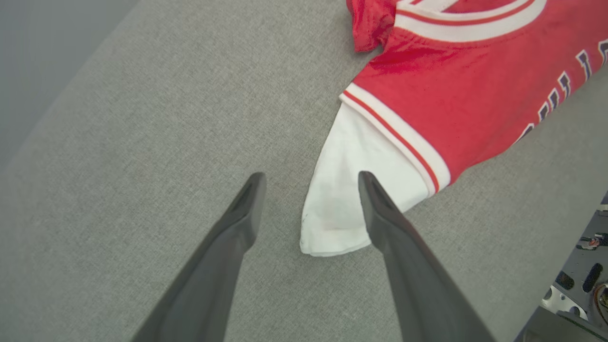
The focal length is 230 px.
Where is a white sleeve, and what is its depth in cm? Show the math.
Pixel: (357, 150)
Edge pixels: (301, 233), (391, 143)
Apparent size = sqrt((391 - 301)**2 + (233 - 143)**2) = 127 px
Actual size ~ 9.3 cm
Distance = focal length * actual size / apparent size = 230 * 9.3 / 127 = 16.8 cm
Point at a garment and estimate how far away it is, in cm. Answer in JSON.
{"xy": [473, 72], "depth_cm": 15.8}
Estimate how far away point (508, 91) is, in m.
0.156
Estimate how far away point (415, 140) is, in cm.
16.0
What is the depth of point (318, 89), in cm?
18.7
